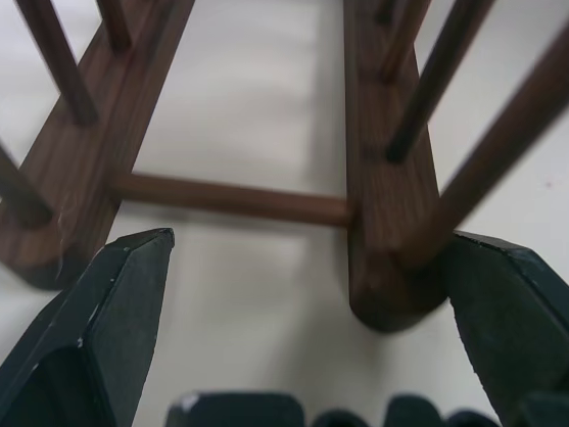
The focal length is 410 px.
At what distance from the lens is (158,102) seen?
0.151m

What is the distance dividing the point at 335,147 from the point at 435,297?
0.070 m

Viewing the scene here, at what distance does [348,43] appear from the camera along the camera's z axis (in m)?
0.164

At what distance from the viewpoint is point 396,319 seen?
0.099 m

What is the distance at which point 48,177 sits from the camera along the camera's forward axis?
0.105m

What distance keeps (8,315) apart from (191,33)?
0.434 feet

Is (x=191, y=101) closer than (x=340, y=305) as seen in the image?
No

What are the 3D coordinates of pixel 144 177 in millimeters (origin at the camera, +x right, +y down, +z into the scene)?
(-43, -11, 121)

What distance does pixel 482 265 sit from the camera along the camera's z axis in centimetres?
8.1

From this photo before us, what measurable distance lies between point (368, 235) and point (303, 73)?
8.8cm

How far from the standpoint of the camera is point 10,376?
5.5cm

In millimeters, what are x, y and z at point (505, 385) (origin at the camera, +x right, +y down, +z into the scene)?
(39, 31, 72)

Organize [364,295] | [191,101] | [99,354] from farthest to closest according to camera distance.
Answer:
[191,101], [364,295], [99,354]

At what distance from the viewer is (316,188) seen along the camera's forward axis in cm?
13.3

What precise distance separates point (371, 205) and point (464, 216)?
0.122 ft

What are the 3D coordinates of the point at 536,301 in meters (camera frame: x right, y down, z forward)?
(0.042, 0.015, 0.068)

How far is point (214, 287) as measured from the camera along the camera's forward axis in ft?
0.363

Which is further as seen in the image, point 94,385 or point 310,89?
point 310,89

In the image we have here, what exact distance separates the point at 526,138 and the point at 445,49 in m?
0.037

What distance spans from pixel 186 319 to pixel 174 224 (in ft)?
0.100

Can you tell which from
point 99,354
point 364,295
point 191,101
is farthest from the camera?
point 191,101

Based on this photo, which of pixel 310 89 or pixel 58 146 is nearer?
pixel 58 146

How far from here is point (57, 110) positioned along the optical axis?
11.6cm
